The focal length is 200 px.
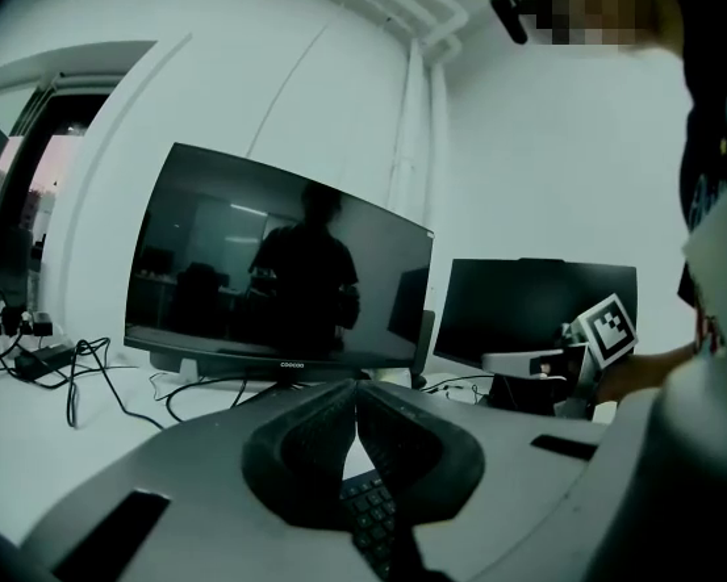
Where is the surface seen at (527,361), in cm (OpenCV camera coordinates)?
(18.3, 7.9, 18.1)

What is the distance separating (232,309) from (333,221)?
24.7cm

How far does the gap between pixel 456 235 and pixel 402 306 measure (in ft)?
2.212

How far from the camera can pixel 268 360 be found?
326mm

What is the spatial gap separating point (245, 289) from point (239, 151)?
0.471 metres

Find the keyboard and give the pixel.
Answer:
(374, 516)

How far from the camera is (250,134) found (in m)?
0.460

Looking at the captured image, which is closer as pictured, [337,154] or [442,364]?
[337,154]

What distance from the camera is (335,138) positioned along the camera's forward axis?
0.613 m

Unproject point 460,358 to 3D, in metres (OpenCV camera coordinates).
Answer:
(0.290, 0.199, 0.547)

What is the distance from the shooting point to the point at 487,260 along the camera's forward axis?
22.17 inches

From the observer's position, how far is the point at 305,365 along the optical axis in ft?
1.182

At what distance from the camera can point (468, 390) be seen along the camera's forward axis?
2.033ft

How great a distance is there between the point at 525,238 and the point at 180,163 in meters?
1.120

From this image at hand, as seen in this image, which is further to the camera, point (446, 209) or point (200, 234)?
point (446, 209)

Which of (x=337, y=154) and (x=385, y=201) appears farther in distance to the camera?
(x=385, y=201)

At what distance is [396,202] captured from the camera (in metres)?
0.670

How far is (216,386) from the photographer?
1.127 ft
